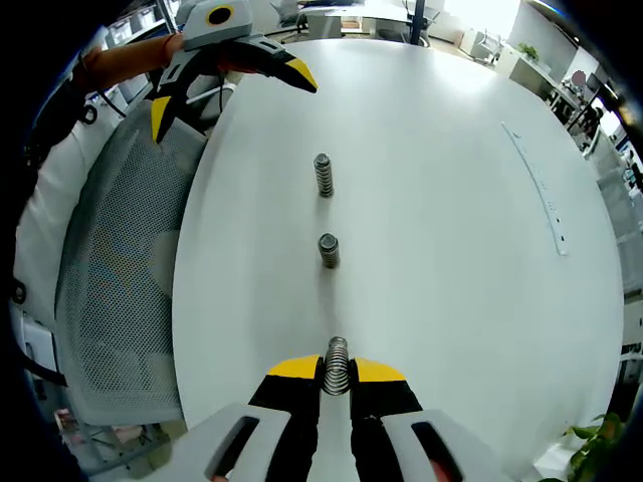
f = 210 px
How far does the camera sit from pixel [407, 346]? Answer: 186 mm
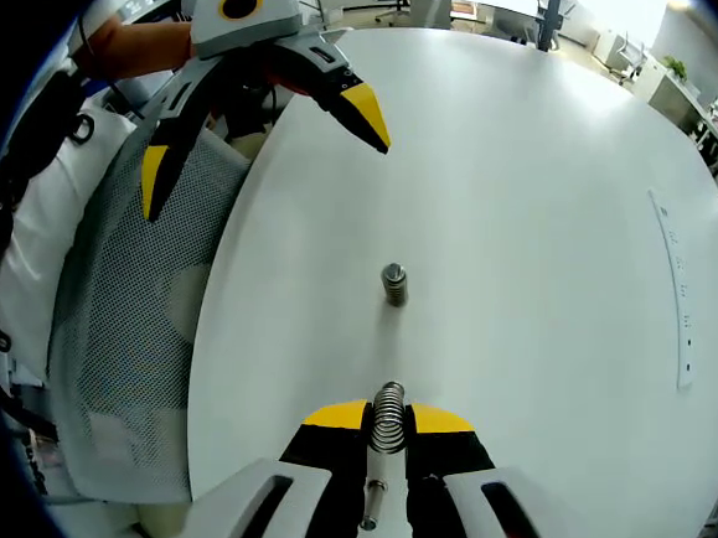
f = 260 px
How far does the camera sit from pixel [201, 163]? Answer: 252 mm
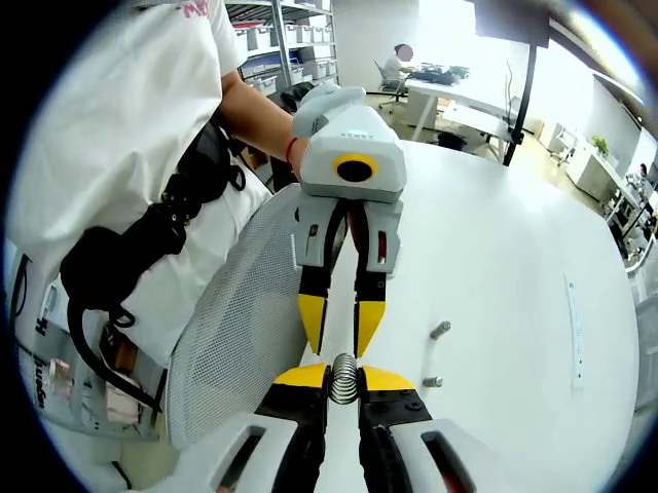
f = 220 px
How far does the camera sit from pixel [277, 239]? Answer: 339 mm
